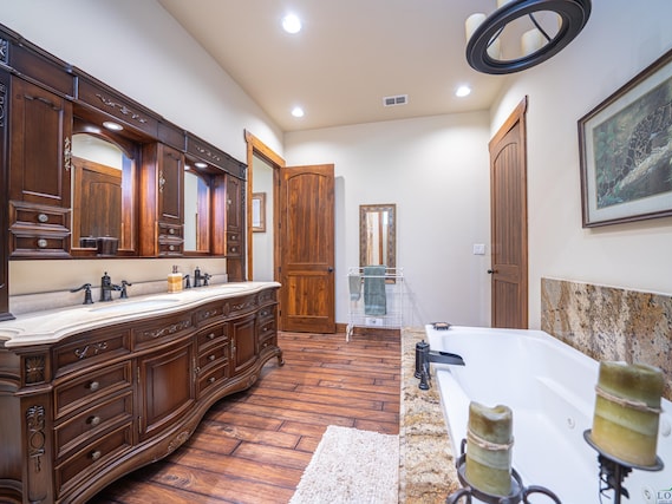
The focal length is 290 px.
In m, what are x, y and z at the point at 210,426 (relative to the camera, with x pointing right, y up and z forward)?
(-0.81, -1.13, 1.87)

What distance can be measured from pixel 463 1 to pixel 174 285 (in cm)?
285

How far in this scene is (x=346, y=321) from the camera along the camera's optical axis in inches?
157

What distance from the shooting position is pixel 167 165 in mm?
2027

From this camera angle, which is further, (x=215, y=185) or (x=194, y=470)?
(x=215, y=185)

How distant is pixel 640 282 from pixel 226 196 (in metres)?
2.81

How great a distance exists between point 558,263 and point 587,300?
45cm

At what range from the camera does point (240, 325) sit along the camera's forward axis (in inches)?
85.1

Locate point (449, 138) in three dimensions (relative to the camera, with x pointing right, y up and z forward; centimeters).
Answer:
(145, 145, 368)

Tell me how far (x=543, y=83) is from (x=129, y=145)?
2.92 metres

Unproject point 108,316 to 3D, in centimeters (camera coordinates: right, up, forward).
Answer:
(-96, -27, 122)

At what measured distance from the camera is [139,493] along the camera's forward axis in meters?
1.35

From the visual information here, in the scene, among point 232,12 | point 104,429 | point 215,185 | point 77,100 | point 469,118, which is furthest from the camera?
point 469,118

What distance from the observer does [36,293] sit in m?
1.39

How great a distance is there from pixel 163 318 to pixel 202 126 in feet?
5.72

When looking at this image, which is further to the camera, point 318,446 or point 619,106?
point 318,446

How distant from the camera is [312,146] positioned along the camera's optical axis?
4123 mm

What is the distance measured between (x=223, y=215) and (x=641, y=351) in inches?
112

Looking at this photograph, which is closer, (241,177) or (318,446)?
(318,446)

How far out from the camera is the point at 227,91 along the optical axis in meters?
2.82

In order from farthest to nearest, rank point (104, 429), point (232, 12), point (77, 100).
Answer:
point (232, 12)
point (77, 100)
point (104, 429)

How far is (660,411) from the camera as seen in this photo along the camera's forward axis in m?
0.38

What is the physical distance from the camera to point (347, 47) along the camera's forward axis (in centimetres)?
250
